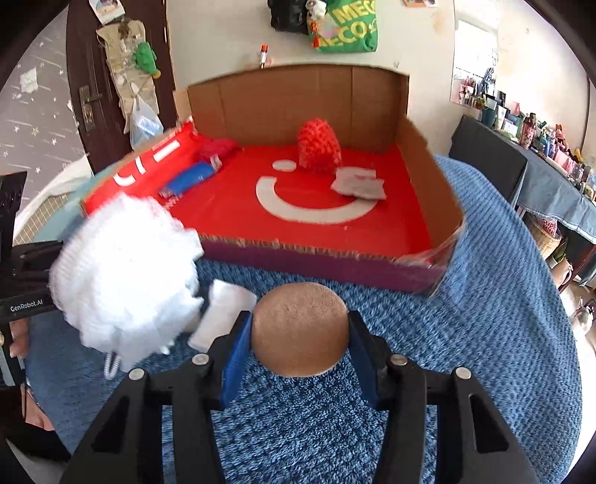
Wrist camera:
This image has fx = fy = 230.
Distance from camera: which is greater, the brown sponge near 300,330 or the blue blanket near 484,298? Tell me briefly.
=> The blue blanket, by depth.
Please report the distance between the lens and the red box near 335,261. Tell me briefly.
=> Approximately 125 millimetres.
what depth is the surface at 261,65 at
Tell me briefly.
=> Roughly 878 millimetres.
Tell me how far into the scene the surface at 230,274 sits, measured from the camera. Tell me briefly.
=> I'd estimate 167 millimetres.
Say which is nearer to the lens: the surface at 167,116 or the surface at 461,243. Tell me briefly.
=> Should be the surface at 461,243.
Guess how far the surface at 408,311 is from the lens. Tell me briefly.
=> I'd say 137 millimetres.
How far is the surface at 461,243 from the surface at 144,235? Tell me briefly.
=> They're about 250 millimetres apart.
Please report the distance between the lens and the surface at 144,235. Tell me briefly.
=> I'd say 96 millimetres.
